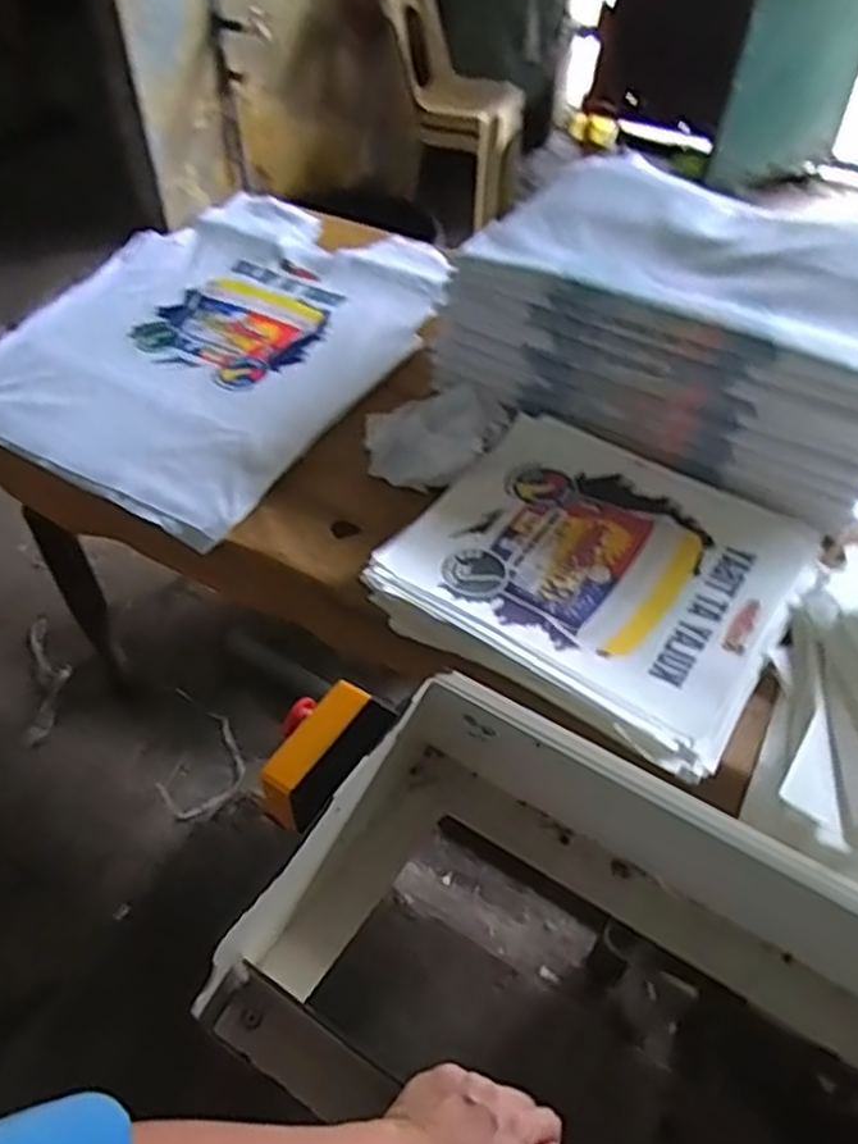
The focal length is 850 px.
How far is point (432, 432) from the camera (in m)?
1.056
